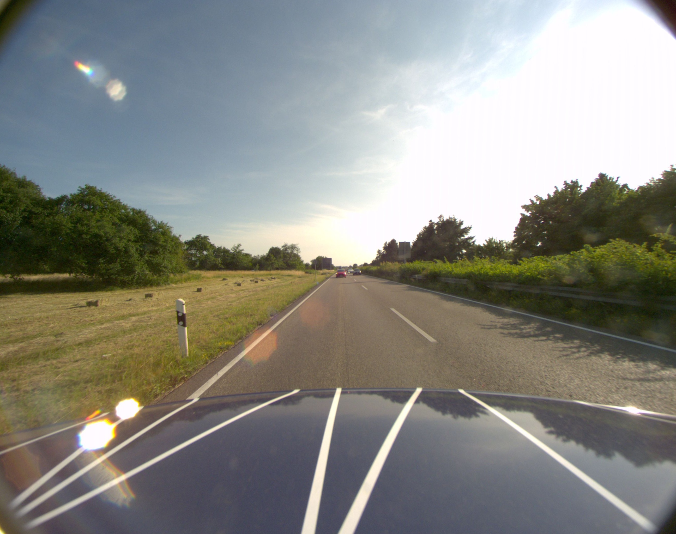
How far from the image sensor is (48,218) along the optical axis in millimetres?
20473

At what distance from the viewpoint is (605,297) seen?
591 centimetres

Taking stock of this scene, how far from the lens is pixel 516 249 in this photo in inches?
1385

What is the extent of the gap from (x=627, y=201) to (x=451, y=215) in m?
44.3

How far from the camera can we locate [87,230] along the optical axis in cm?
2045

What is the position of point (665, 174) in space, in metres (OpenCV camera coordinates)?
(24.70, -7.18, 17.98)

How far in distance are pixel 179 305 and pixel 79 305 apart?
182 inches

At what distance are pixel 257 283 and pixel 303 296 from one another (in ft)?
66.3

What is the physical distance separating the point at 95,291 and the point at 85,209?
9.13 m

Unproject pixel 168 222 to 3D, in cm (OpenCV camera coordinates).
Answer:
(-1973, -540, 2743)

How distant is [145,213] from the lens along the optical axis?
26250 millimetres

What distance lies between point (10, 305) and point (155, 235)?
1292 centimetres

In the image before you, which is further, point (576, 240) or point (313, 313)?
point (576, 240)

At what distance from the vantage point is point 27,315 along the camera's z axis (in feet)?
34.5

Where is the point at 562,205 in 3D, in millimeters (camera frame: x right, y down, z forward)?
(24529, -7040, 26109)

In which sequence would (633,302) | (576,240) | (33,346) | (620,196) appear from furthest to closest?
1. (576,240)
2. (620,196)
3. (33,346)
4. (633,302)

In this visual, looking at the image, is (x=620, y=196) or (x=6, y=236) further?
(x=620, y=196)

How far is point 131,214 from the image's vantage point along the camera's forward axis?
27296 millimetres

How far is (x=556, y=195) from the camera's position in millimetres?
27386

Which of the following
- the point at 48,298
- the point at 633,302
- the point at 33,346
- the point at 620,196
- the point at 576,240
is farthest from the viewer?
the point at 576,240

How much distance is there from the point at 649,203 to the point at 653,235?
2.99 metres

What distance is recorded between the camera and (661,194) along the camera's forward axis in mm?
18086

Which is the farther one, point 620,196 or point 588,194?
point 588,194
